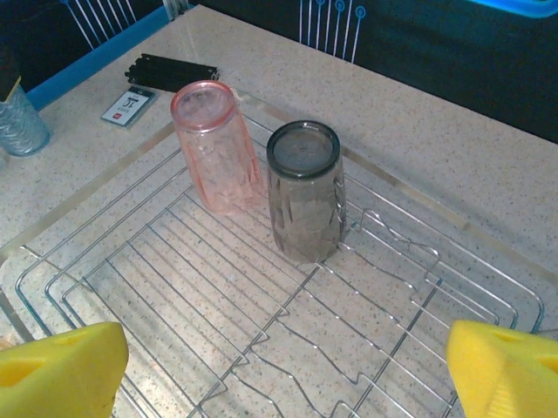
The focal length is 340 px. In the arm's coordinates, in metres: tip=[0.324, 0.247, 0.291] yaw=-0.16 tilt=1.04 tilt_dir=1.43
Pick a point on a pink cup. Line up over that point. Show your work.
Pink cup: at (215, 147)
Going straight down, the gripper lands at: (295, 406)
Error right in the picture: about -0.068 m
Error up in the picture: about 0.204 m
Picture right, in the arm's axes = (cos(yaw), sin(yaw)) = (cos(-0.16), sin(-0.16)) = (0.987, -0.159)
Picture up, in the arm's axes = (-sin(yaw), cos(yaw)) = (0.159, 0.987)
Move = error right * picture right + error up * picture up = -0.068 * (0.987, -0.159) + 0.204 * (0.159, 0.987) = (-0.035, 0.212) m
Goal = tip + move = (0.324, 0.247) + (-0.035, 0.212) = (0.289, 0.459) m
Distance to move = sqrt((-0.035)^2 + 0.212^2) = 0.215 m
Lined up before moving (within 0.02 m)? 0.215 >= 0.02, so no
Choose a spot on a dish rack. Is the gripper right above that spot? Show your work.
Dish rack: at (261, 295)
Going straight down, the gripper lands at: (295, 406)
Error right in the picture: about -0.035 m
Error up in the picture: about 0.109 m
Picture right, in the arm's axes = (cos(yaw), sin(yaw)) = (cos(-0.16), sin(-0.16)) = (0.987, -0.159)
Picture up, in the arm's axes = (-sin(yaw), cos(yaw)) = (0.159, 0.987)
Move = error right * picture right + error up * picture up = -0.035 * (0.987, -0.159) + 0.109 * (0.159, 0.987) = (-0.017, 0.113) m
Goal = tip + move = (0.324, 0.247) + (-0.017, 0.113) = (0.307, 0.360) m
Distance to move = sqrt((-0.017)^2 + 0.113^2) = 0.114 m
Lined up (within 0.02 m)? 0.114 >= 0.02, so no
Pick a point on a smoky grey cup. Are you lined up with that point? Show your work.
Smoky grey cup: at (305, 192)
Going straight down, the gripper lands at: (295, 406)
Error right in the picture: about 0.014 m
Error up in the picture: about 0.142 m
Picture right, in the arm's axes = (cos(yaw), sin(yaw)) = (cos(-0.16), sin(-0.16)) = (0.987, -0.159)
Picture up, in the arm's axes = (-sin(yaw), cos(yaw)) = (0.159, 0.987)
Move = error right * picture right + error up * picture up = 0.014 * (0.987, -0.159) + 0.142 * (0.159, 0.987) = (0.036, 0.138) m
Goal = tip + move = (0.324, 0.247) + (0.036, 0.138) = (0.360, 0.385) m
Distance to move = sqrt(0.036^2 + 0.138^2) = 0.143 m
Lined up (within 0.02 m)? 0.143 >= 0.02, so no
